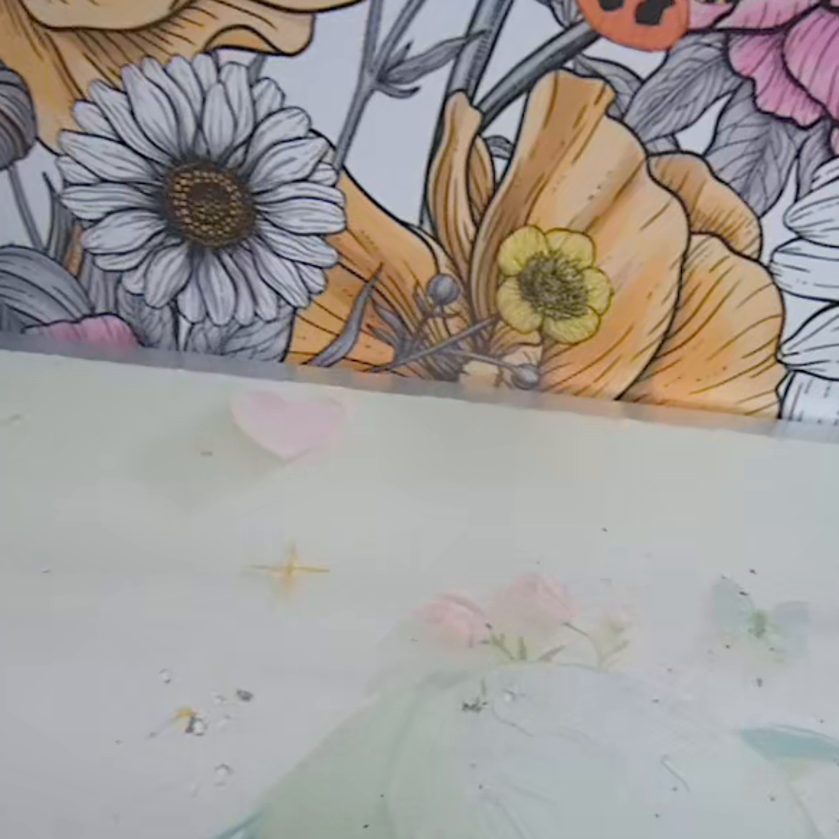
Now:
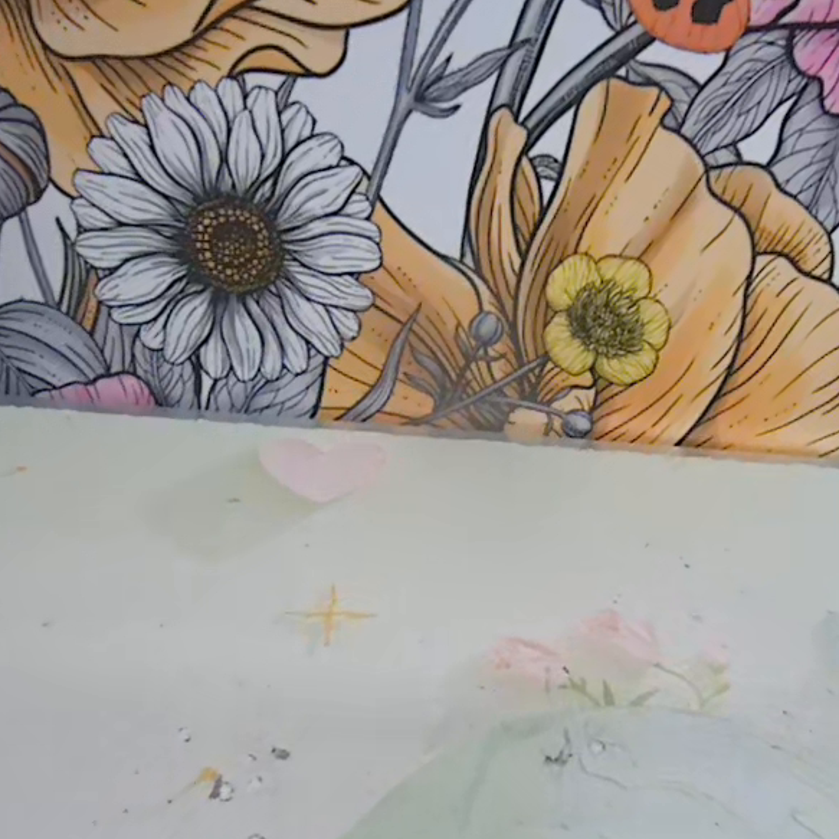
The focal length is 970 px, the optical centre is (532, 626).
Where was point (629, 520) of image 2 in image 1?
[559, 482]
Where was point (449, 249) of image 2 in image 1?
[408, 216]
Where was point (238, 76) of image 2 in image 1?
[211, 52]
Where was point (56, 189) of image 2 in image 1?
[43, 146]
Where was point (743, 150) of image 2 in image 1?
[681, 140]
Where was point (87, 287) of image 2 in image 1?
[72, 235]
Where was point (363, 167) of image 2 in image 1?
[329, 139]
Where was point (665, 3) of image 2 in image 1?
[611, 4]
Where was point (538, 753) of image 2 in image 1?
[458, 701]
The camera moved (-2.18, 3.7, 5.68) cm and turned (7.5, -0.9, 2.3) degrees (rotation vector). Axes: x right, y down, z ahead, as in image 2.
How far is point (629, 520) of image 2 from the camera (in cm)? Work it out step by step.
Same point in image 1: (559, 482)
Lens distortion: small, but non-square pixels can throw off triangulation
Depth ~ 40.1 cm
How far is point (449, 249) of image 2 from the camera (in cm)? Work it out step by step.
Same point in image 1: (408, 216)
Lens distortion: small, but non-square pixels can throw off triangulation
Depth ~ 43.2 cm
